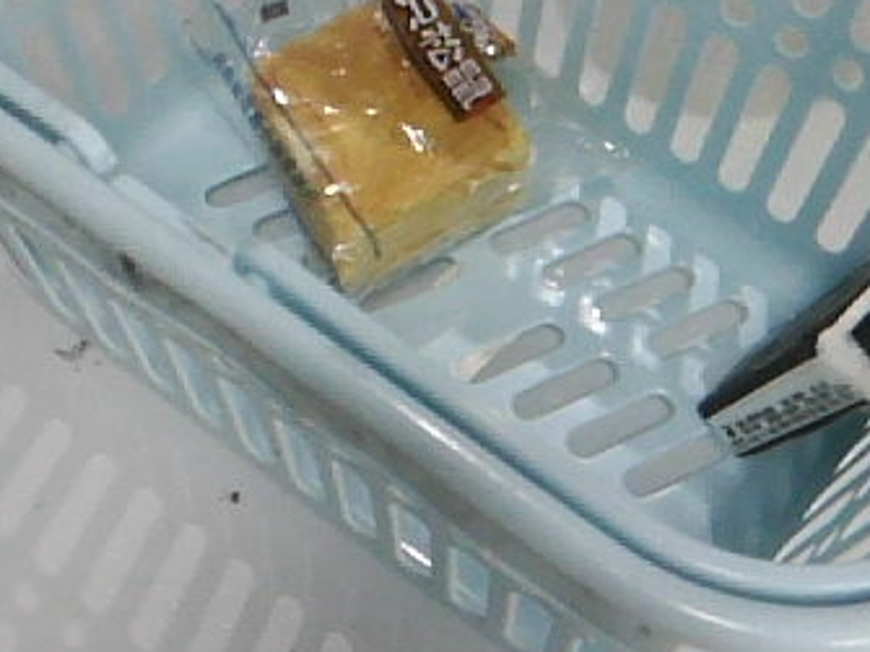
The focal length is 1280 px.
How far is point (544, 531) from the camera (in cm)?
20.3
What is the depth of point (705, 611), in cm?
19.7
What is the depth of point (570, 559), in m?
0.202
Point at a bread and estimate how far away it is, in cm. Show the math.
Position in the image: (393, 180)
Edges: (331, 23), (448, 240)
Apparent size = √((448 − 331)² + (240 − 23)²) = 247 px
Real size ≈ 7.9 cm
Depth = focal length × real size / apparent size = 1280 × 7.9 / 247 = 40.9 cm
